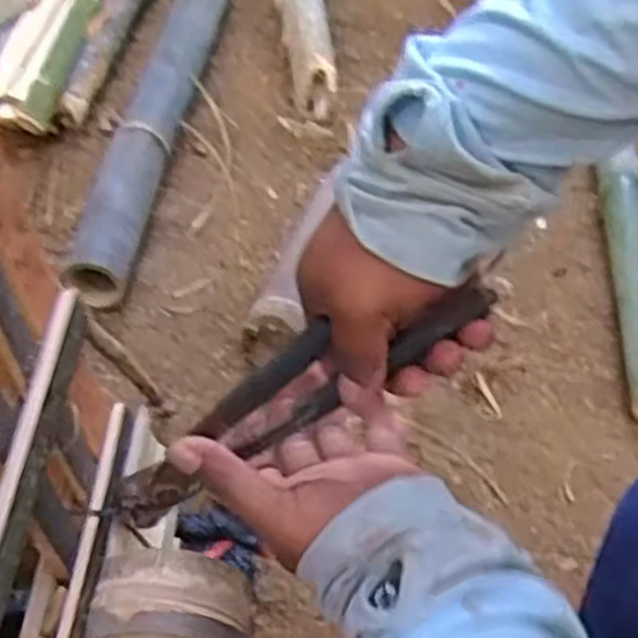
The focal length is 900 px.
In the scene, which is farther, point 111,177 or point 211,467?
point 111,177

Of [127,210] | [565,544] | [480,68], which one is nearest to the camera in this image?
[480,68]

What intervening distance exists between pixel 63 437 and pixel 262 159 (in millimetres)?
1052

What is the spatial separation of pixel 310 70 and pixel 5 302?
1.154 m

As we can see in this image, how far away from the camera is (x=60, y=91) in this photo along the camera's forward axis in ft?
4.828

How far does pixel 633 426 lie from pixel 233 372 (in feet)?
1.556

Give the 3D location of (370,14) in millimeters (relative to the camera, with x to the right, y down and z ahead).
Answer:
(95, -564, 1776)

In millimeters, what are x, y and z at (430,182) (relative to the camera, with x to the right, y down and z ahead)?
(43, -52, 360)

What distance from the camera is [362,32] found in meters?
1.722

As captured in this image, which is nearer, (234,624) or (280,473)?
(234,624)

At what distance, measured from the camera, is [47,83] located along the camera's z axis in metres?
1.461

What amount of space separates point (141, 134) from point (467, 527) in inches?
42.51

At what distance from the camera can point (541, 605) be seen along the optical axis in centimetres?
37.0

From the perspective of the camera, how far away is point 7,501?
0.369 meters

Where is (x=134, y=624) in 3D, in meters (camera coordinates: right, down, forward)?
(-0.086, 0.143, 0.407)

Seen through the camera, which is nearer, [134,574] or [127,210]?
[134,574]

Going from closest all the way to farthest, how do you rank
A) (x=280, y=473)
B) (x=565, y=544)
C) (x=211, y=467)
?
(x=211, y=467), (x=280, y=473), (x=565, y=544)

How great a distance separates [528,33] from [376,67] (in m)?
1.358

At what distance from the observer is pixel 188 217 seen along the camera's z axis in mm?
1327

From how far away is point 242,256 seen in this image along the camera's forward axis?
1273mm

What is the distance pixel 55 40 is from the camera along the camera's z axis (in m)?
1.530

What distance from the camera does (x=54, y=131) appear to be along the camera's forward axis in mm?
1465

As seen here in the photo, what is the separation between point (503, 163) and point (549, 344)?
0.783 metres
